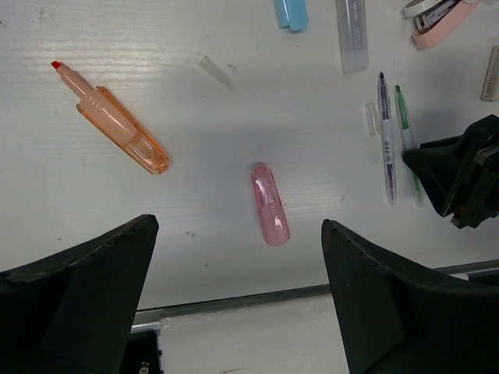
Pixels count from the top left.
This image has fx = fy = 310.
* **farther from viewpoint the blue cap at column 290, row 12 vs the pink highlighter at column 269, row 204:** pink highlighter
* **the orange highlighter at column 117, row 129 width, estimated (cm):** 3
* **max dimension of the pink highlighter at column 269, row 204 (cm):** 9
* **measured depth of the worktop at column 235, row 116 (cm):** 28
